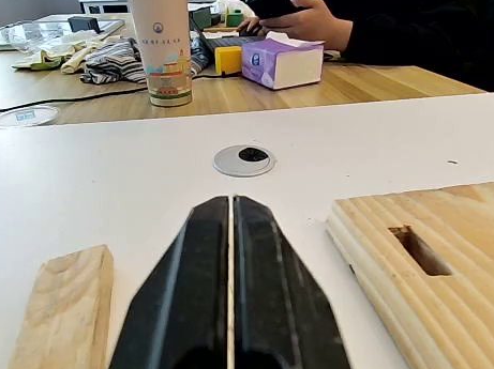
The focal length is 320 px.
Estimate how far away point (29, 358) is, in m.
0.140
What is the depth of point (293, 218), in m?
0.223
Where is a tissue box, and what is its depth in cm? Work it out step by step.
Pixel: (280, 63)
Opposite edges: (242, 58), (321, 66)
Size in pixels = √((321 − 242)² + (66 − 58)²) = 79 px
Actual size ≈ 13.4 cm
Depth = focal length × actual size ÷ size in pixels = 320 × 13.4 ÷ 79 = 54.3 cm
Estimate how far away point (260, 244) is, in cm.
6.9
